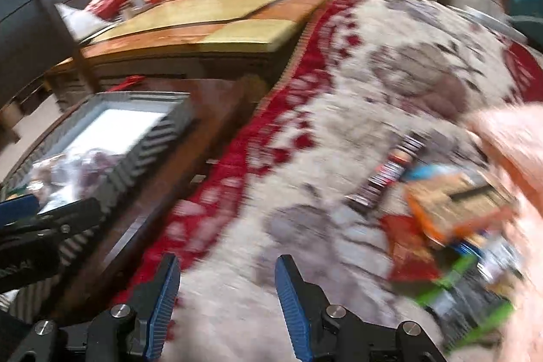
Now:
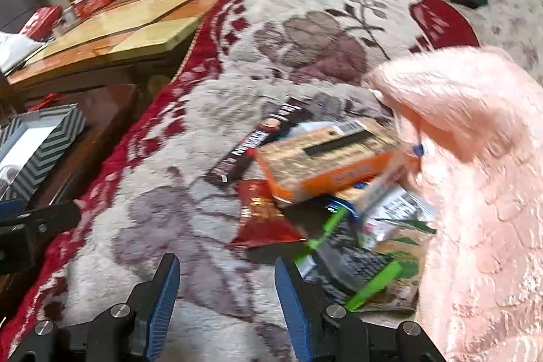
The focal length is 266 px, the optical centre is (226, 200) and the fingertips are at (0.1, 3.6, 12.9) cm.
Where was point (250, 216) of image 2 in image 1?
[405, 251]
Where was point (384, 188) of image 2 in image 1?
[493, 235]
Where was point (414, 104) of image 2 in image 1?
[518, 163]
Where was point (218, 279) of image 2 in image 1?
[371, 309]
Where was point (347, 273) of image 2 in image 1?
[478, 311]
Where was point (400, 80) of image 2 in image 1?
[505, 135]
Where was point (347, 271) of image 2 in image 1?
[479, 309]
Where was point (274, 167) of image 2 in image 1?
[426, 207]
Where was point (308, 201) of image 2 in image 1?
[451, 244]
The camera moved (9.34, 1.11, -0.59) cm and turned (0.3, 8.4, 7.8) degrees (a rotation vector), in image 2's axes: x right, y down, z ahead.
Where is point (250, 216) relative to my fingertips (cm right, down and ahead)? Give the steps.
Match in image 1: (405, 251)
Lens distortion: too large to triangulate
Estimated depth ≈ 17.9 cm
Right of the camera = (x - centre x) * depth / focal length = (250 - 226) * 17.9 / 266 = 1.6 cm
Down from the camera = (y - centre y) * depth / focal length = (216 - 200) * 17.9 / 266 = 1.1 cm
Offset = (right, down, depth) - fingertips = (1.6, 1.1, 17.9) - (0.1, 3.6, 12.9) = (1.5, -2.5, 5.0) cm
Between the fingers? no
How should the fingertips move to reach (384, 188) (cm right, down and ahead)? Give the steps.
Match in image 1: (493, 235)
Lens distortion: too large to triangulate
Estimated depth ≈ 17.9 cm
Right of the camera ≈ 12.2 cm
Down from the camera ≈ -0.9 cm
Offset = (right, down, depth) - fingertips = (12.2, -0.9, 17.9) - (0.1, 3.6, 12.9) = (12.1, -4.5, 5.0) cm
Between the fingers? no
